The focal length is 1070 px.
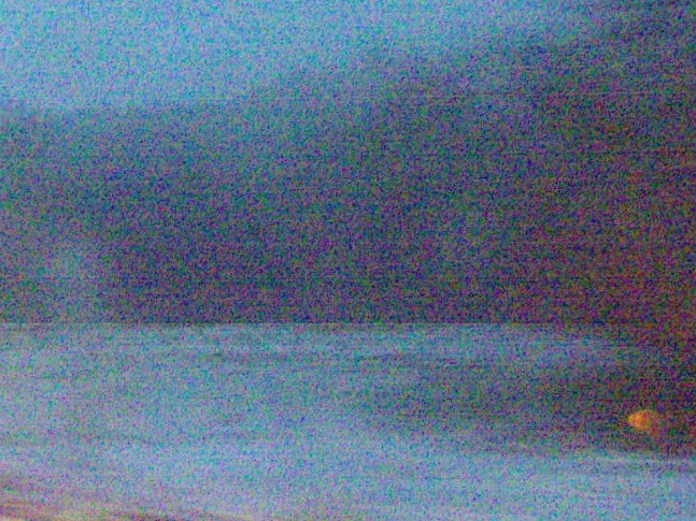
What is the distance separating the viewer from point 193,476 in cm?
876

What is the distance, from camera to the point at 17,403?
66.0ft

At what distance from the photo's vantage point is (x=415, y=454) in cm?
1170

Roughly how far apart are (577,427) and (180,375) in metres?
13.7

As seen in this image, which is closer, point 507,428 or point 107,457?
point 107,457

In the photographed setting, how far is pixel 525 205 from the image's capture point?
14.1 m

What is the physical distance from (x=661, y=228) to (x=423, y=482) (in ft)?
19.7

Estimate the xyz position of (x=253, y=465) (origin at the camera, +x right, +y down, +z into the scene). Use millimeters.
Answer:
(-885, 1854, 9892)

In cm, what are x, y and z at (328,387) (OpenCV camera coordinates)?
(-44, 254, 2231)

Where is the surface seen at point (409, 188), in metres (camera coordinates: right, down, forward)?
(1.38, -1.68, 26.75)

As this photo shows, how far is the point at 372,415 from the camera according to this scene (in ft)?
54.4

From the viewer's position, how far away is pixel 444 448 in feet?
41.6

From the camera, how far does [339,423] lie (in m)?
15.8

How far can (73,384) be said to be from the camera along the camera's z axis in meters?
23.8

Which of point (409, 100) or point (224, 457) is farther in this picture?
point (409, 100)

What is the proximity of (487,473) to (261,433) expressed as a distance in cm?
584

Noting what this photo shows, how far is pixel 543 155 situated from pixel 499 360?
17.9 metres

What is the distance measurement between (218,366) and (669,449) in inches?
737

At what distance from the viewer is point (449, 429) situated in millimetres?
14914

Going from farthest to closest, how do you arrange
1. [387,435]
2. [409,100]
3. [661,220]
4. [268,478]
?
[409,100], [387,435], [661,220], [268,478]

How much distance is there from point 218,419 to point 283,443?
3.89 m

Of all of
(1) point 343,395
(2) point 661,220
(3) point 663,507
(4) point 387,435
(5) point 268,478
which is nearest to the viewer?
(3) point 663,507

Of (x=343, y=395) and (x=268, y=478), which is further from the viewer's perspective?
(x=343, y=395)
